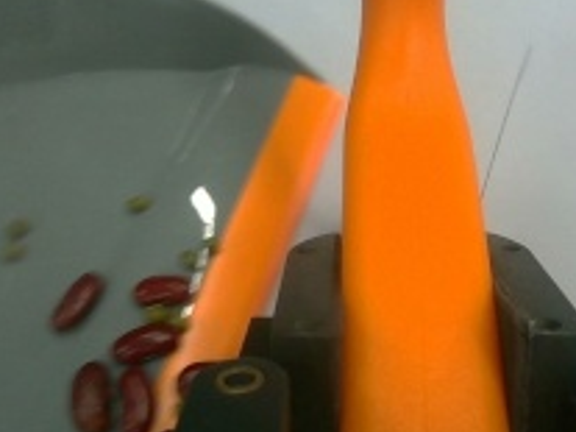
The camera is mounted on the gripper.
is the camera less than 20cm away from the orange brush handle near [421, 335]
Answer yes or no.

yes

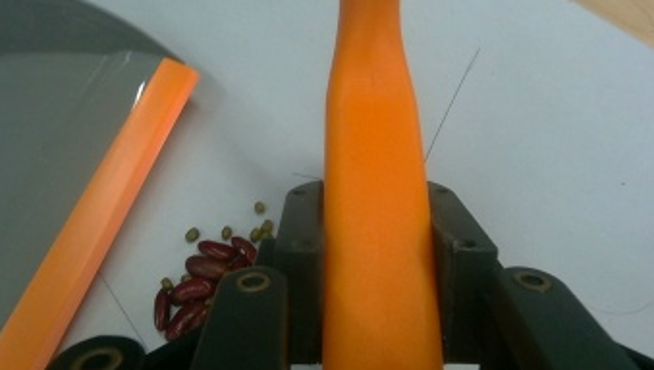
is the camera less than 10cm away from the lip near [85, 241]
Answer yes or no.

no

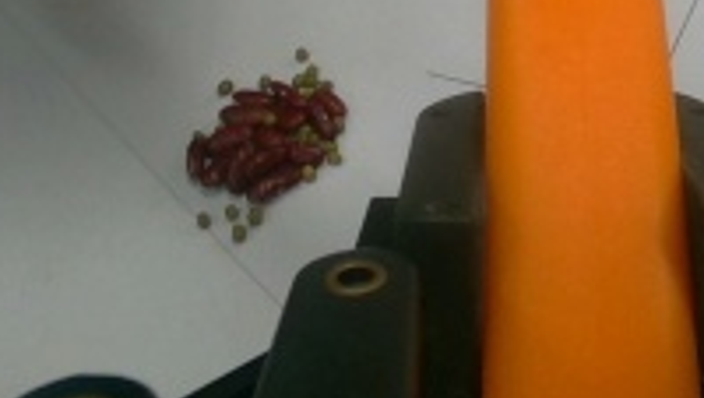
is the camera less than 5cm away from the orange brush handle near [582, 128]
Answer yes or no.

no

